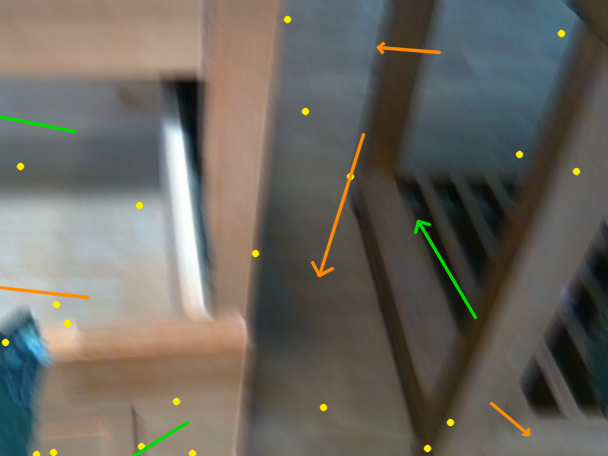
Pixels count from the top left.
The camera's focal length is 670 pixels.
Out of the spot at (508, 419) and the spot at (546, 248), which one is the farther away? spot at (508, 419)
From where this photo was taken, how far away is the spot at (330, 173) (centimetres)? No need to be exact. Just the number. 100
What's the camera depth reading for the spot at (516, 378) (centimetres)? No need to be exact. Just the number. 55
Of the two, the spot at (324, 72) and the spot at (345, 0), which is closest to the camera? spot at (324, 72)
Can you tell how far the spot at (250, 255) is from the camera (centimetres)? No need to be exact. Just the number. 45
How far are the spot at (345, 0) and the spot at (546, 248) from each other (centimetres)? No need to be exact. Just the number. 121
